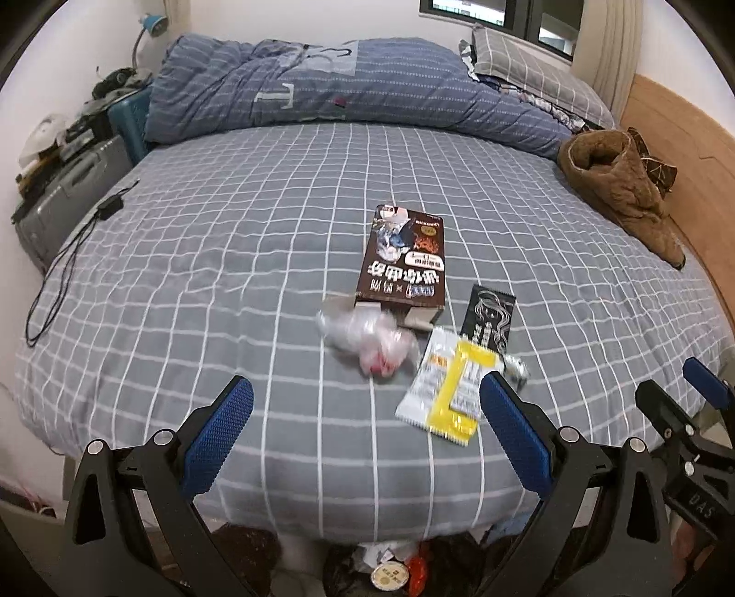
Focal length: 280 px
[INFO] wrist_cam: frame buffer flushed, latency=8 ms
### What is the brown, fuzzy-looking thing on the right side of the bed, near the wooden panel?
It is a bunched-up piece of brown fabric.

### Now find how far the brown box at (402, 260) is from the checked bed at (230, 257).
about 23 centimetres

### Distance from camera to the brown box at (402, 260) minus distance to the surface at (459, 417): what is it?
about 8 centimetres

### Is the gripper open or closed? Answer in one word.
Open

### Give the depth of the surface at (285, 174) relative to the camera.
about 52 centimetres

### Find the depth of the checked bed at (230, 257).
about 36 centimetres

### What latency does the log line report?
8 ms

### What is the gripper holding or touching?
The gripper is not holding or touching anything.

